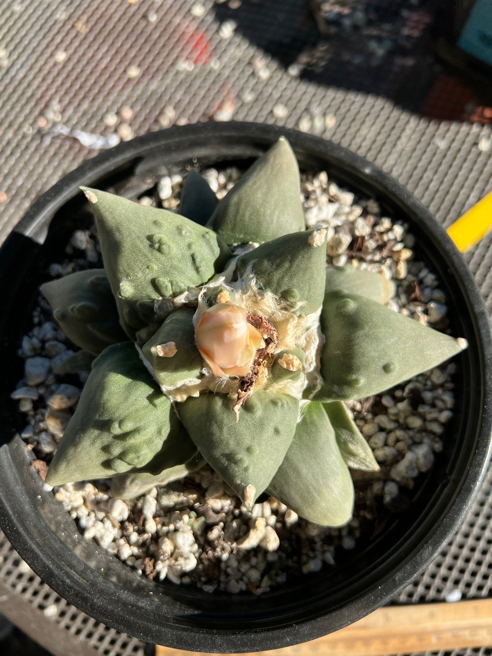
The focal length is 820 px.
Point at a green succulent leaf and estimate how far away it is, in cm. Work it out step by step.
Pixel: (151, 255)
Edges: (82, 189), (198, 285)
Apparent size = √((198 − 82)² + (285 − 189)²) = 151 px
Actual size ≈ 3.5 cm
Depth = focal length × actual size / apparent size = 820 × 3.5 / 151 = 19.0 cm
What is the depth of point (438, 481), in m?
0.239
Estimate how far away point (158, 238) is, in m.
0.189
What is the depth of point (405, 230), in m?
0.264
